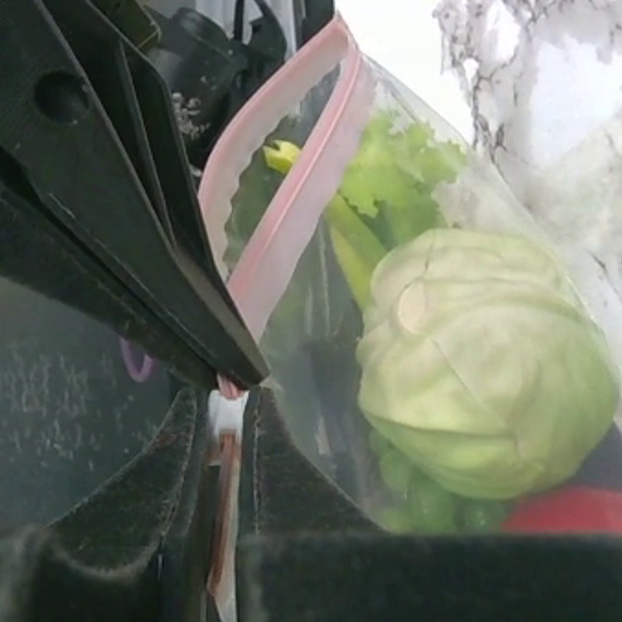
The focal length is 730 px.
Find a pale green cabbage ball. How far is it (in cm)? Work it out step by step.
Location: (490, 383)
Edge pixels: (405, 245), (552, 486)
Apparent size = √((552 − 405)² + (486 − 245)²) = 282 px
True size ≈ 9.5 cm
Depth = focal length × true size / apparent size = 730 × 9.5 / 282 = 24.6 cm
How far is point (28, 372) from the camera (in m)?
0.62
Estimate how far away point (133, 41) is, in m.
0.16
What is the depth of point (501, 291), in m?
0.24
